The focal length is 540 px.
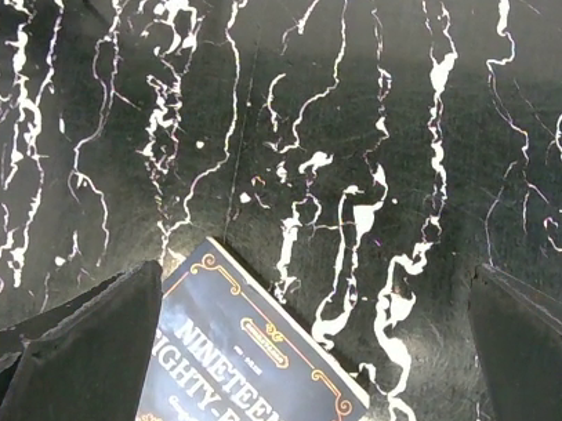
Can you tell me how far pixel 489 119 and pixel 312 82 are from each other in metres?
0.119

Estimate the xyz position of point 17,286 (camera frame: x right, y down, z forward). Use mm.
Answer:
(-182, 53, 385)

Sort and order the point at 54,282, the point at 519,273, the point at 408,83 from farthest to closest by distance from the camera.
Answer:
the point at 54,282
the point at 408,83
the point at 519,273

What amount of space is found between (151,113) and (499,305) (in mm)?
309

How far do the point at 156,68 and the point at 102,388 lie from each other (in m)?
0.306

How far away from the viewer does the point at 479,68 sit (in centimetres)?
34.8

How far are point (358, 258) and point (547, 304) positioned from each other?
0.796 ft

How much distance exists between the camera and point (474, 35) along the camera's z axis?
350 millimetres

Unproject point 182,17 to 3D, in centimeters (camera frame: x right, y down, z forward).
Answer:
(-6.9, -13.6, 38.5)

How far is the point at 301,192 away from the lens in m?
0.359

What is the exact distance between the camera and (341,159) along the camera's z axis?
357 millimetres

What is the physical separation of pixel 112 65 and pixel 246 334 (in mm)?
211

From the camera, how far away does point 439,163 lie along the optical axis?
34.6cm

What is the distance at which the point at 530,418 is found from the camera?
103 mm

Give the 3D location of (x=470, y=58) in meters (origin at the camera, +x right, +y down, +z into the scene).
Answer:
(0.125, -0.101, 0.349)

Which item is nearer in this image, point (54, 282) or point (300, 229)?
point (300, 229)

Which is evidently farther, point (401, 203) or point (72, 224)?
point (72, 224)

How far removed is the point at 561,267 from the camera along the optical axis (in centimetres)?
32.7

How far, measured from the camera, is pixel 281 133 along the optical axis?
1.197 ft

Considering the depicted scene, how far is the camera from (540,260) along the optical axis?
0.330 meters

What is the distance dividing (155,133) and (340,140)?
0.420 feet

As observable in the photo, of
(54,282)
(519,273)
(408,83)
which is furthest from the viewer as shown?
(54,282)
